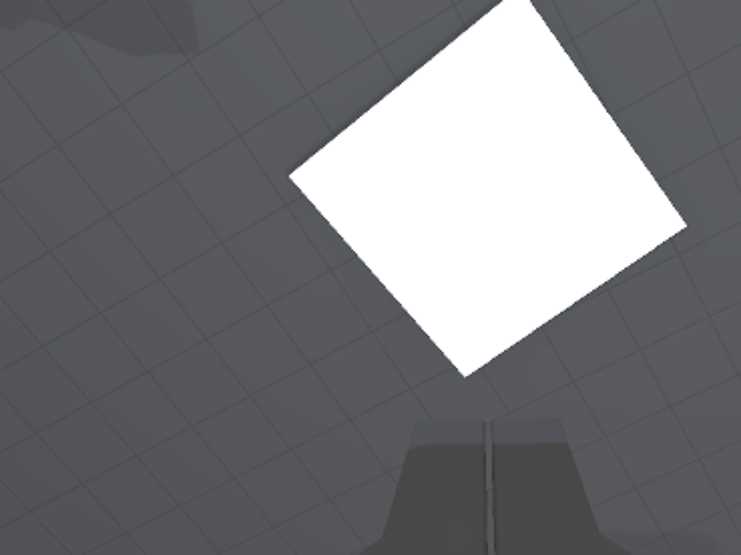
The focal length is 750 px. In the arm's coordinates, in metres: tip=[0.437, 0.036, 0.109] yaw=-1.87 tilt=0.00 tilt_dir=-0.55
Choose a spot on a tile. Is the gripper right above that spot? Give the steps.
Tile: at (490, 188)
Where the gripper would land: (481, 193)
Gap right in the image: about 0.004 m
Gap up in the image: about 0.002 m
Image right, in the arm's axes = (cos(yaw), sin(yaw)) = (cos(-1.87), sin(-1.87)) = (-0.295, -0.956)
Image up, in the arm's axes = (-sin(yaw), cos(yaw)) = (0.956, -0.295)
Move = gap right * image right + gap up * image up = 0.004 * (-0.295, -0.956) + 0.002 * (0.956, -0.295) = (0.001, -0.004) m
Goal = tip + move = (0.437, 0.036) + (0.001, -0.004) = (0.438, 0.032) m
Distance to move = sqrt(0.001^2 + (-0.004)^2) = 0.004 m
Lined up (within 0.02 m)? 0.004 < 0.02, so yes
